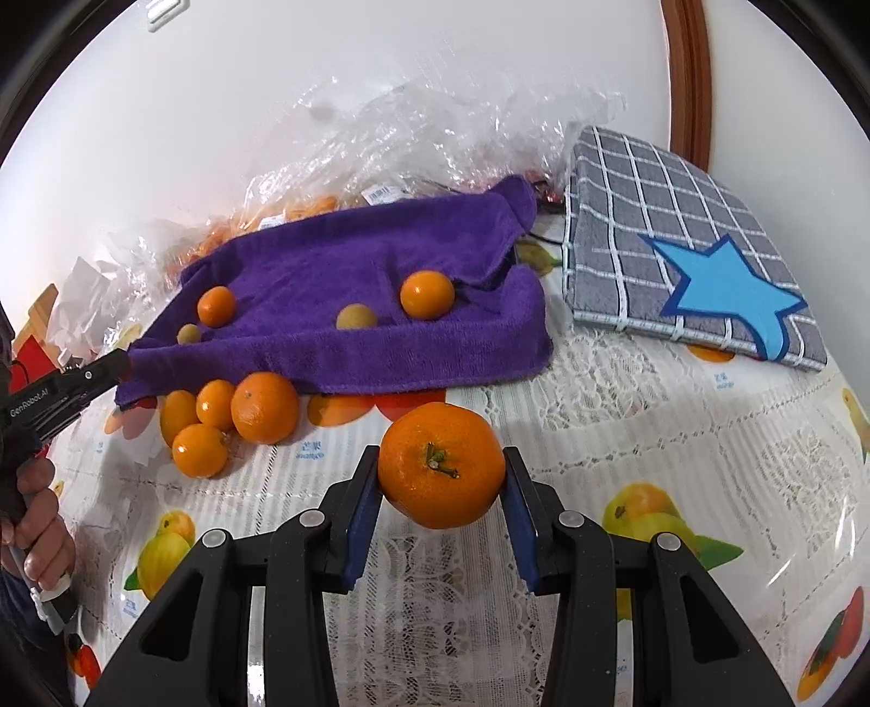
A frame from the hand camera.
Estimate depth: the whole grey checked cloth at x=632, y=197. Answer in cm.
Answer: 25.7 cm
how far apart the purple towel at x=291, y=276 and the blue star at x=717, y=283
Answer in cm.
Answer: 37.6 cm
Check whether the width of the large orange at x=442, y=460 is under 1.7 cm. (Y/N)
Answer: N
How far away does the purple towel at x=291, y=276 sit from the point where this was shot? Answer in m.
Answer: 0.298 m
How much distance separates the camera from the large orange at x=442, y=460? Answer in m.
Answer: 0.095 m
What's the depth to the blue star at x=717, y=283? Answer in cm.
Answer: 18.4 cm
